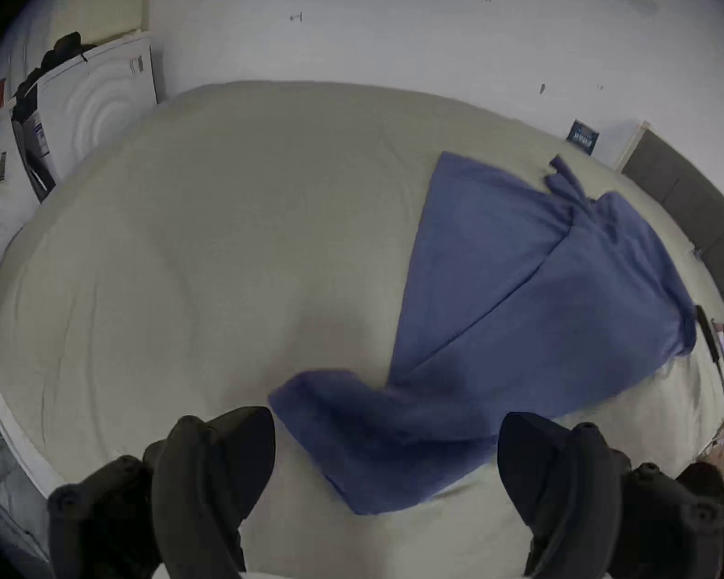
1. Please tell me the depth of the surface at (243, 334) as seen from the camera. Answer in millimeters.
164
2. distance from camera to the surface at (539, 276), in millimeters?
215
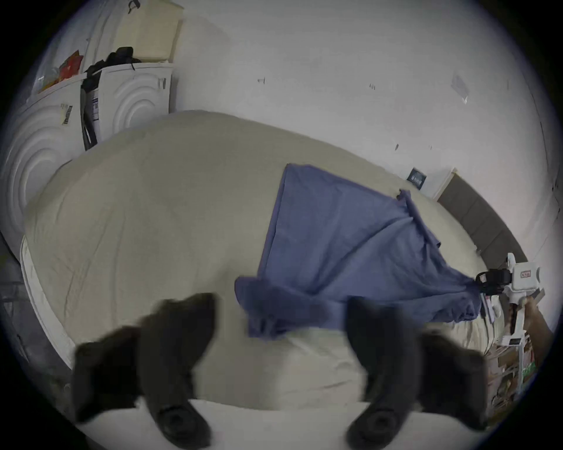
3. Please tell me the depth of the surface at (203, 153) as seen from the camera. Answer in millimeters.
383
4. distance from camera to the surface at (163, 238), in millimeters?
189
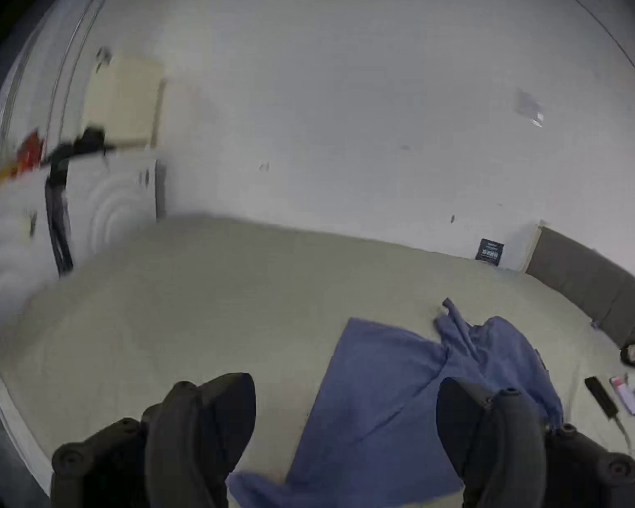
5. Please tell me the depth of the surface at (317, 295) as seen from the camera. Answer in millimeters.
569
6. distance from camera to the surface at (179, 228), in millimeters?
948
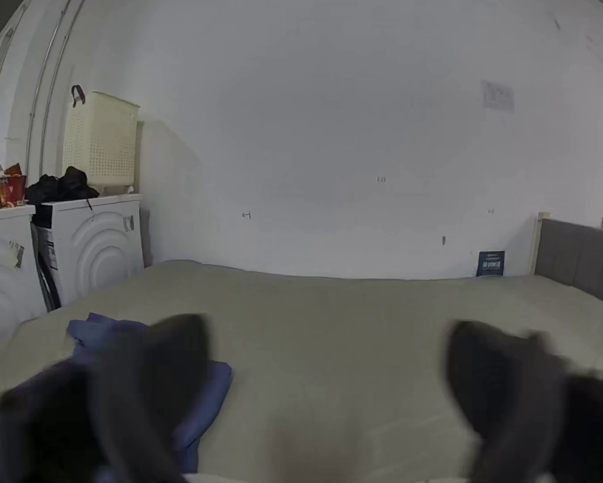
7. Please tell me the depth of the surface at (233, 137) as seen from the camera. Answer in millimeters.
916
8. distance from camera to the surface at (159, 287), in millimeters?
824
